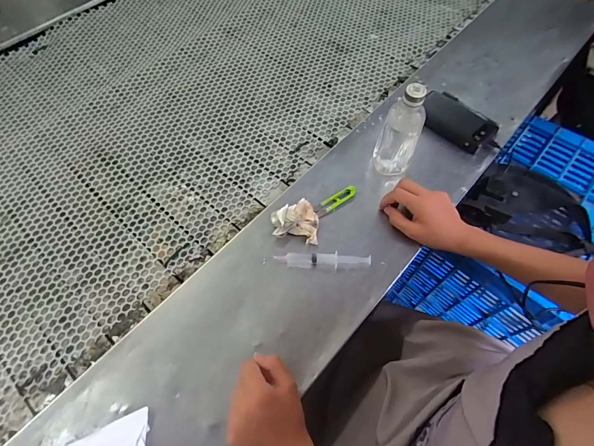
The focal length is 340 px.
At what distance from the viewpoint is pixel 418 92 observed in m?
0.485

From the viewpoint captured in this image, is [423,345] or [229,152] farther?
[229,152]

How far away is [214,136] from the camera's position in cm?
73.0

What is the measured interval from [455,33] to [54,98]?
38.53 inches

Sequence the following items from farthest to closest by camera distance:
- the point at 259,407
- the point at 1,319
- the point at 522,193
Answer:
the point at 522,193 → the point at 1,319 → the point at 259,407

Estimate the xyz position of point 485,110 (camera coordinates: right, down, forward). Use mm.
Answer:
(381, -227, 693)

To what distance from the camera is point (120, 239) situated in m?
0.611

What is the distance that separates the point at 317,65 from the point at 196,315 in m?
0.652

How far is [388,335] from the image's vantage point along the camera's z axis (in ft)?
1.912

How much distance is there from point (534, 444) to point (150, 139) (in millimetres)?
756

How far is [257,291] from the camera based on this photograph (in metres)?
0.530

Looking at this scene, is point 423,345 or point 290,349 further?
point 423,345

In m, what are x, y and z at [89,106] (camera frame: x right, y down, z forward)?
(-0.474, -0.266, 0.786)

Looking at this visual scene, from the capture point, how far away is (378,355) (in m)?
0.564

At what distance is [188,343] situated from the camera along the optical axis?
0.488 metres

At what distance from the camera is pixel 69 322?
53.9 cm

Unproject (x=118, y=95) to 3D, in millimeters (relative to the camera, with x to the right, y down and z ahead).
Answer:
(-418, -299, 807)

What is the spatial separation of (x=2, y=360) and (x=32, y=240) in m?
0.203

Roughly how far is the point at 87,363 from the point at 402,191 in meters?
0.545

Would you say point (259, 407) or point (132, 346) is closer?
point (259, 407)

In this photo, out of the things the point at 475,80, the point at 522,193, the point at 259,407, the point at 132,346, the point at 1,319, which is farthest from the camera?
the point at 475,80

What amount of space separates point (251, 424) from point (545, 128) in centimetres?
86.0

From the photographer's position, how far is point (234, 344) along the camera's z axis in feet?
1.617
